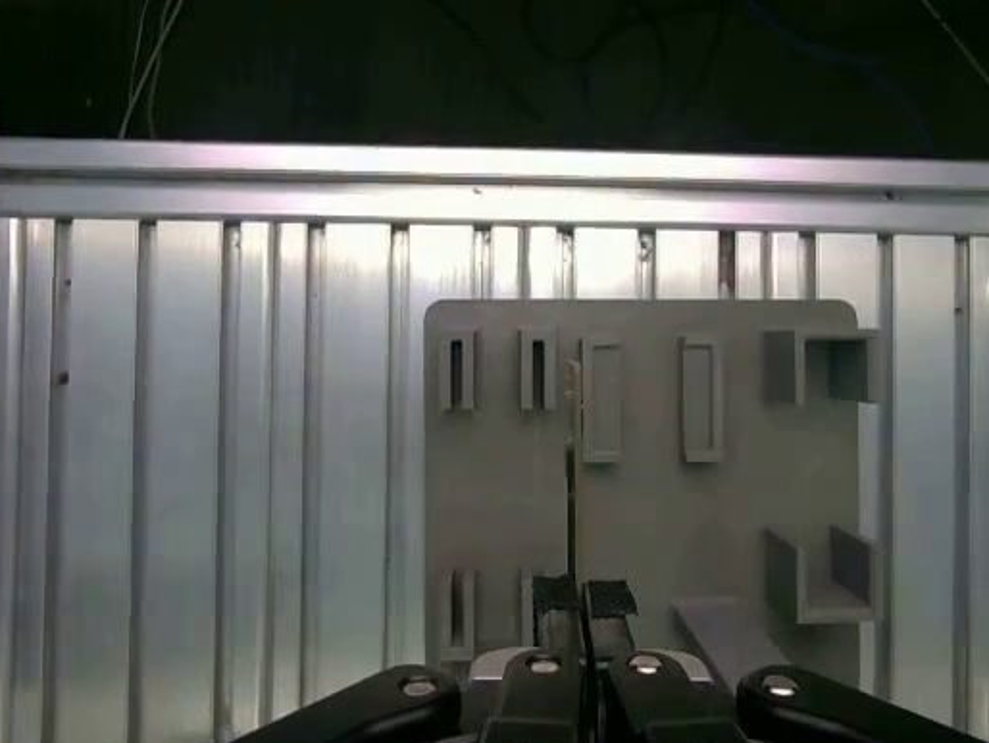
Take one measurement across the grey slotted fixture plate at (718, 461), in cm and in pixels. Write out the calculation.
Real span ≈ 20.6 cm
Edge pixels: (426, 489), (857, 489)
Span in the image = 857 - 426 = 431 px
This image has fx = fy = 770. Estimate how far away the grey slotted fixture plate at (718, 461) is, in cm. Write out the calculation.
Distance = focal length · real span / span in the image = 770 · 20.6 / 431 = 36.8 cm
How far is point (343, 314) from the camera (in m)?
0.36
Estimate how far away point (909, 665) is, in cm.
37.1
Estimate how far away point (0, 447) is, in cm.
35.5
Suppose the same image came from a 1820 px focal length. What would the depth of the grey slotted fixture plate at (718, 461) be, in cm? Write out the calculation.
Distance = focal length · real span / span in the image = 1820 · 20.6 / 431 = 87.0 cm
